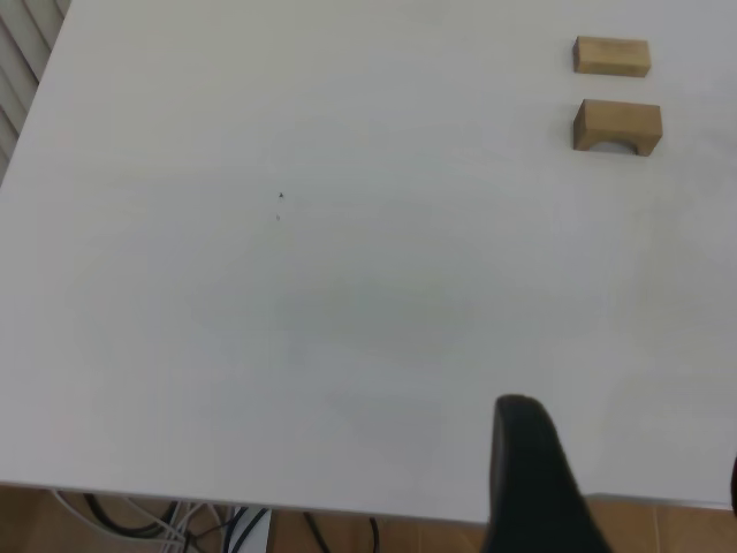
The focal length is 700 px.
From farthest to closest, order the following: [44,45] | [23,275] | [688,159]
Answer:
1. [44,45]
2. [688,159]
3. [23,275]

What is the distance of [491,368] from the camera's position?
49.1 centimetres

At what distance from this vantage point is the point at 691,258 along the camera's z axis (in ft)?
1.75

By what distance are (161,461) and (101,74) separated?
0.34 metres

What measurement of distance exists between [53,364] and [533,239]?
0.36 m

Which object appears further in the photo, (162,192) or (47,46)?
(47,46)

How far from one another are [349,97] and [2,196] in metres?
0.28

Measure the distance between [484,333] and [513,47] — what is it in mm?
276

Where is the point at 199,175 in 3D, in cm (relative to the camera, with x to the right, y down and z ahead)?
(-13.9, -8.6, 55.8)

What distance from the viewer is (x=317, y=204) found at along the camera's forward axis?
0.55 meters

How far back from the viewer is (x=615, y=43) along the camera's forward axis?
611 mm

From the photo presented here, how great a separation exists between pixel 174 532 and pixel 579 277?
121.3cm

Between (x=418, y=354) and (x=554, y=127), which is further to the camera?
(x=554, y=127)

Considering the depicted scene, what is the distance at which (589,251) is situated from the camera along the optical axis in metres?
0.53

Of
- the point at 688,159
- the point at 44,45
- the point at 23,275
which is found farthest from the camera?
the point at 44,45

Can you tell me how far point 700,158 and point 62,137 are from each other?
1.684 feet

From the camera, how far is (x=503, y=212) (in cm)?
54.8

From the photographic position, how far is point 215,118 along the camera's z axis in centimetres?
58.4

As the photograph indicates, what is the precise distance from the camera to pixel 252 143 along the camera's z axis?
1.880ft

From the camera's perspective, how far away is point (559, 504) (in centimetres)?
9.0

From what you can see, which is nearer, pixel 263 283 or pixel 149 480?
pixel 149 480

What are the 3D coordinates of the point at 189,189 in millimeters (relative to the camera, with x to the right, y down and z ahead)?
(-146, -75, 552)

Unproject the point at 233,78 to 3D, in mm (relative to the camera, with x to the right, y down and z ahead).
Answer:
(-121, -175, 603)
